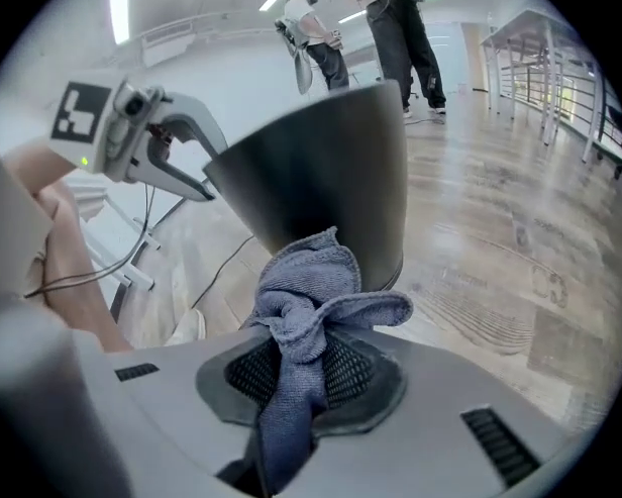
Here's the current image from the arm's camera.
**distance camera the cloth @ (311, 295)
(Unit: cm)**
10.2 centimetres

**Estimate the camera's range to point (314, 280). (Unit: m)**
0.105 metres

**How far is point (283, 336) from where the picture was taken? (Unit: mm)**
82 millimetres

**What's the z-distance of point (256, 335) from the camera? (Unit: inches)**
3.2 inches

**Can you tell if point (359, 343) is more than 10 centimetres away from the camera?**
No

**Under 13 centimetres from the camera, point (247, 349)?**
Yes

